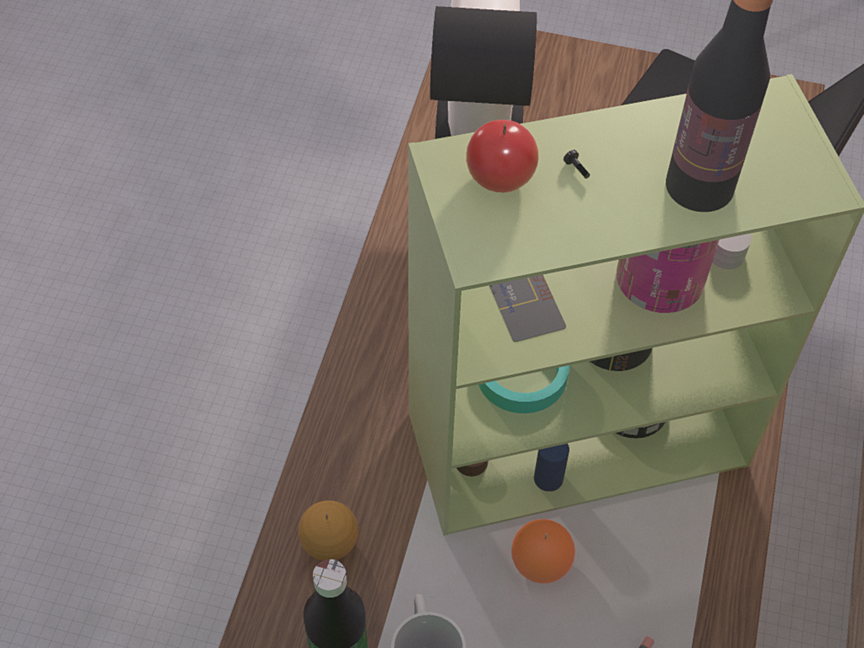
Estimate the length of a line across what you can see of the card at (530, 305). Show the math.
Physical span: about 5.4 cm
Edges: (503, 317), (552, 296)
Span in the image = sqrt((552 - 503)^2 + (317 - 296)^2) = 53 px
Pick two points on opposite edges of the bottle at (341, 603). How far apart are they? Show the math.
Physical span: about 5.5 cm
Edges: (305, 606), (363, 602)
Span in the image = sqrt((363 - 305)^2 + (606 - 602)^2) = 58 px
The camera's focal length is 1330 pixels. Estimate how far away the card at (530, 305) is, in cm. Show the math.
Depth = focal length * physical span / span in the image = 1330 * 5.4 / 53 = 135.5 cm
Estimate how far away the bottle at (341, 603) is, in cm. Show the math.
Depth = focal length * physical span / span in the image = 1330 * 5.5 / 58 = 126.1 cm
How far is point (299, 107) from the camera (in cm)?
271.7
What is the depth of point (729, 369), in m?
1.42
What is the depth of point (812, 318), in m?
1.28
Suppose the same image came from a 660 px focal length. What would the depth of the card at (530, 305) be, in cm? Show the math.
Depth = focal length * physical span / span in the image = 660 * 5.4 / 53 = 67.2 cm
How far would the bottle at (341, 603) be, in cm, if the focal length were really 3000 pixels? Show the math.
Depth = focal length * physical span / span in the image = 3000 * 5.5 / 58 = 284.5 cm
